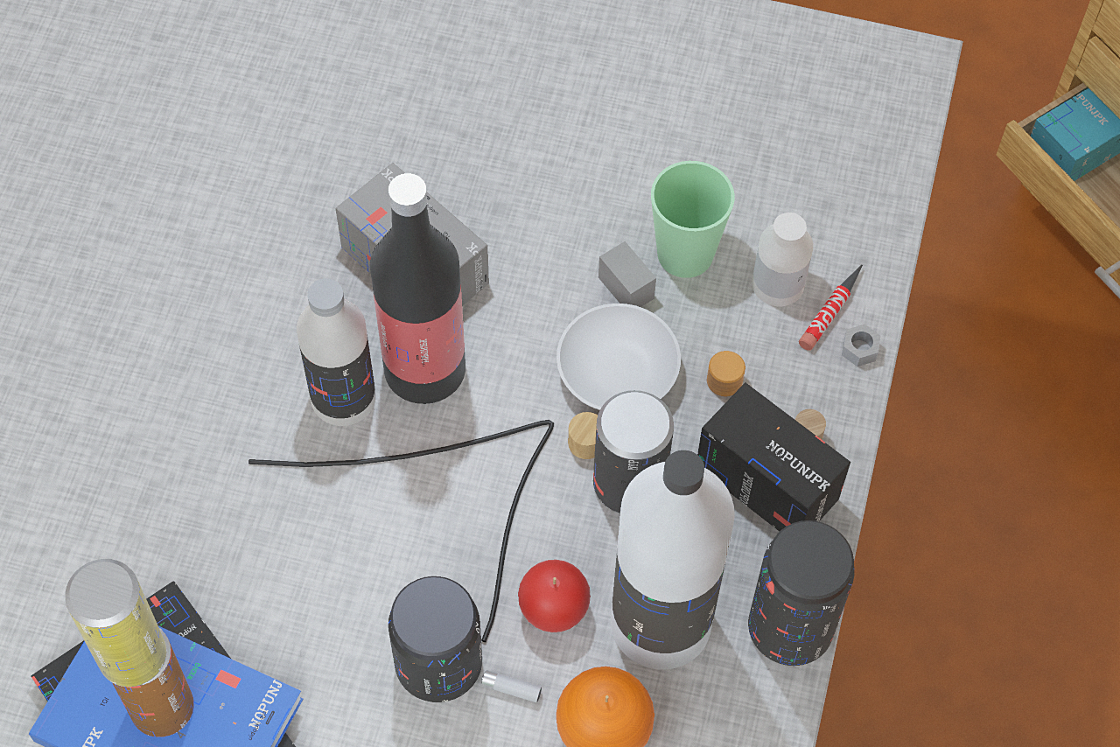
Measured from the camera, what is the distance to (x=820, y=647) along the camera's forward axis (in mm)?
1747

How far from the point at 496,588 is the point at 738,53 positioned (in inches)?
24.84

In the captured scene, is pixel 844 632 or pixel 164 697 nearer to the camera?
pixel 164 697

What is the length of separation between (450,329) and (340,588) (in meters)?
0.247

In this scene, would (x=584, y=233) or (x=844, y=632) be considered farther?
(x=844, y=632)

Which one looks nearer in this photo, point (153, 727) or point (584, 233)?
point (153, 727)

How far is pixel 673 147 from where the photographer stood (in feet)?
6.659

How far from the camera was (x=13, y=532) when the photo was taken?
1.827 meters

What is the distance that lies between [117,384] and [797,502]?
63.4 centimetres

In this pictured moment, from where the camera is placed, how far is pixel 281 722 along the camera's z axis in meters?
1.708

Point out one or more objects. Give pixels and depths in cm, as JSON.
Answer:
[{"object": "bottle", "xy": [782, 261], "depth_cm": 188.0}, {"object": "marker", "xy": [828, 312], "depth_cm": 192.6}]

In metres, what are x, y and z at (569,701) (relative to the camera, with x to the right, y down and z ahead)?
(0.008, 0.270, 1.691)

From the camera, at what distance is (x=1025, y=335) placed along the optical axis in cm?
282.0

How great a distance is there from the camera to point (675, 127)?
2.041m

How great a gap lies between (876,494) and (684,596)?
112.3 cm

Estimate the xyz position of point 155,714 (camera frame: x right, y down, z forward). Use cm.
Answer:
(-32.4, 27.3, 164.7)

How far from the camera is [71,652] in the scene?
175.7 cm

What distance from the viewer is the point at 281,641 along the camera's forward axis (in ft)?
5.844
